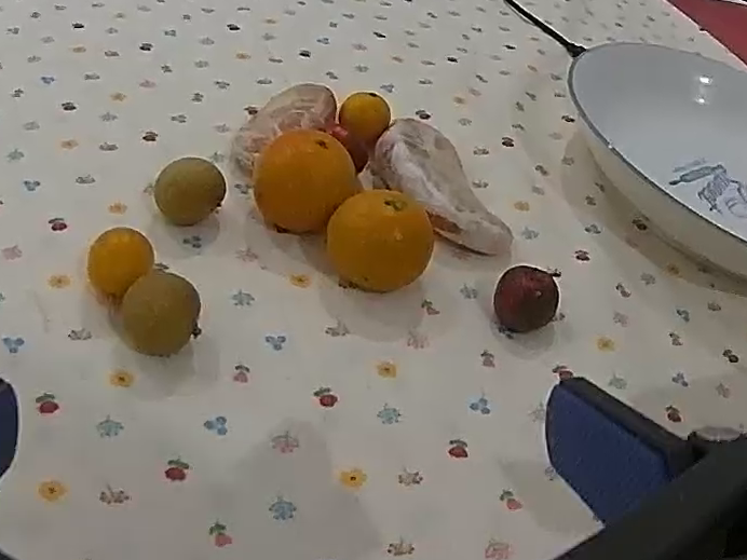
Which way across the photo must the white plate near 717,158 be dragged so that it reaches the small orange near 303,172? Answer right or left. Left.
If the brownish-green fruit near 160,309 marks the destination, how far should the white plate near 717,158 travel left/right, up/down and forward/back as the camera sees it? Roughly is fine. 11 inches to the left, 2 inches down and 7 inches back.
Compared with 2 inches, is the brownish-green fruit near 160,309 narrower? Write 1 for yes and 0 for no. 1
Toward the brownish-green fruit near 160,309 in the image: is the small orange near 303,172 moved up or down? Down.
